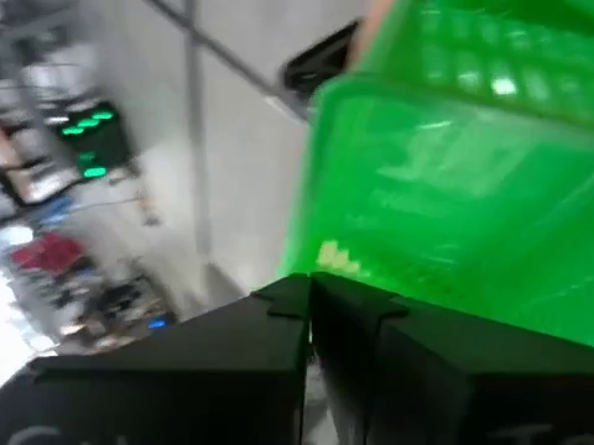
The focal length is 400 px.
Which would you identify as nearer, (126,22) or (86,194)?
(126,22)

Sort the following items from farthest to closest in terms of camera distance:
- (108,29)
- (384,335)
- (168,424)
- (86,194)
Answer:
(86,194) → (108,29) → (384,335) → (168,424)

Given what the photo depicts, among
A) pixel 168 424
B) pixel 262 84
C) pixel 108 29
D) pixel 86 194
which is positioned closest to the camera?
pixel 168 424

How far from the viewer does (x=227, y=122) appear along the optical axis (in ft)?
6.182

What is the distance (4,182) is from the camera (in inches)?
117.63

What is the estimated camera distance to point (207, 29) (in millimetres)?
1633

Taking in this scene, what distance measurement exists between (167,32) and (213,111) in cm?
40.6

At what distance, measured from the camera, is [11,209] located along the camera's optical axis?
321.2 centimetres

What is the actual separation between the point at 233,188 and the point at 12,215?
7.664 feet

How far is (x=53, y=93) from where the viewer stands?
9.453 feet

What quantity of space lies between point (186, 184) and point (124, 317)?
2.375 m

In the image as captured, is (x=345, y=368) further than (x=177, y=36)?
No

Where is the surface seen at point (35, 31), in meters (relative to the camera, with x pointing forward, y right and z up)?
(2.266, -1.554, 1.136)

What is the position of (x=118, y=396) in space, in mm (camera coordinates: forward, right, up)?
(36, -17, -16)

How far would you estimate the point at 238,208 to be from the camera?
7.390ft

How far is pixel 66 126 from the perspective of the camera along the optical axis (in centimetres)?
277.3

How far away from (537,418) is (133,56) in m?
2.486

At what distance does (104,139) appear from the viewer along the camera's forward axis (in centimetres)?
290.7

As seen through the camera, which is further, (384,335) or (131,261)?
(131,261)

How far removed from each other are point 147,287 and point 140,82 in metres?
2.683

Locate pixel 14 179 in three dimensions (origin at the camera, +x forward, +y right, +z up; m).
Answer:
(3.021, -2.249, 0.339)

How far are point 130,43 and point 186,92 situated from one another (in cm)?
47.6

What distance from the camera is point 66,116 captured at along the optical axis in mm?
2830
